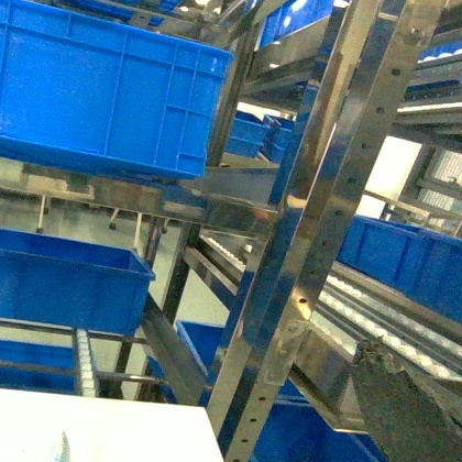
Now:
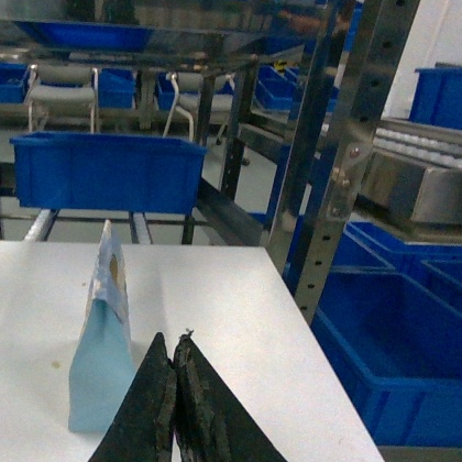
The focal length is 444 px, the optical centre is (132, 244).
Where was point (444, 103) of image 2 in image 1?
[367, 247]
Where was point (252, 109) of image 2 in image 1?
[200, 234]
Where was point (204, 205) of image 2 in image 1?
[145, 320]
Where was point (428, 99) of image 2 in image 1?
[353, 240]
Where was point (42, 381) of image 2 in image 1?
out of view
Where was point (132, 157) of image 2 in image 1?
[82, 276]
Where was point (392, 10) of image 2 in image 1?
[330, 217]
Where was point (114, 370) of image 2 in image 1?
out of view
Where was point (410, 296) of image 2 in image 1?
[332, 432]
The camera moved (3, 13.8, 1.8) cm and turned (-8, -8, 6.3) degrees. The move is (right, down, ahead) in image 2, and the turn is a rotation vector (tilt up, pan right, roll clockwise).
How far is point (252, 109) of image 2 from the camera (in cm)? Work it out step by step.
Match in image 1: (200, 234)
Lens distortion: small
Without the rotation = (200, 234) rotated by (8, 8, -6.3) degrees = (262, 159)
Parallax in y = 159 − 109 = 50 px
Pixels from centre = 159 − 244 = -85 px
Depth = (focal length × move down − pixels from centre × move ahead) / parallax = (444 × 13.8 − (-85) × 1.8) / 50 = (6127.2 − (-153)) / 50 = 6280.2 / 50 = 125.6 cm
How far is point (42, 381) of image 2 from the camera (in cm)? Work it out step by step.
Match in image 1: out of view, so can't triangulate
Depth ≈ 44.0 cm
